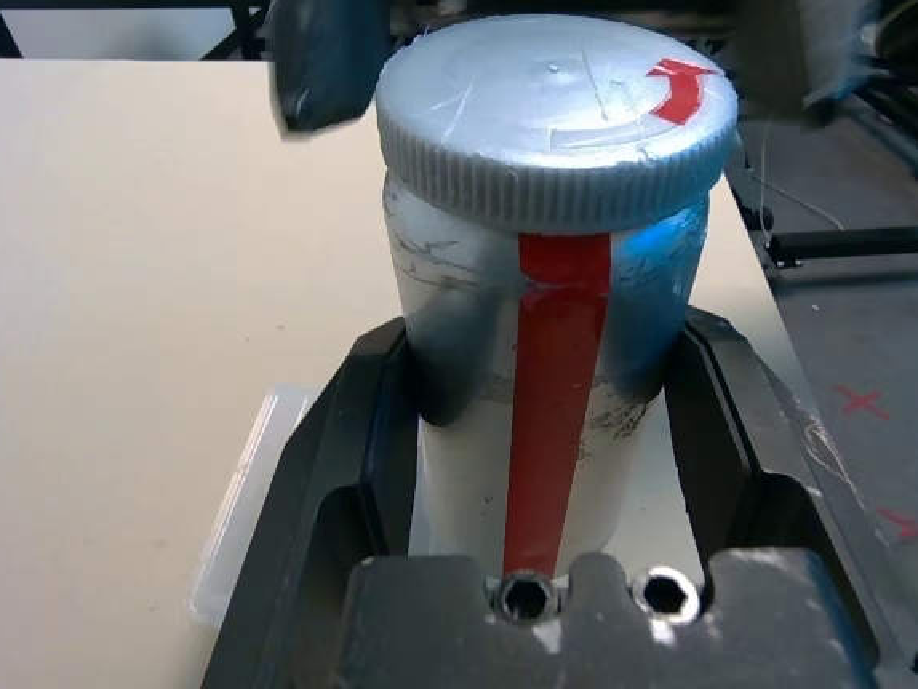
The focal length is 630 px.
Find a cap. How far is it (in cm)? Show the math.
Location: (526, 122)
Edge pixels: (379, 124), (734, 124)
Span in the image = 734 - 379 = 355 px
Actual span: about 4.7 cm
Distance = focal length * actual span / span in the image = 630 * 4.7 / 355 = 8.3 cm
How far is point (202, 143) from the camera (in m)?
0.489
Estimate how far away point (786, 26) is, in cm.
10.6
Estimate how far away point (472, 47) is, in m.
0.097
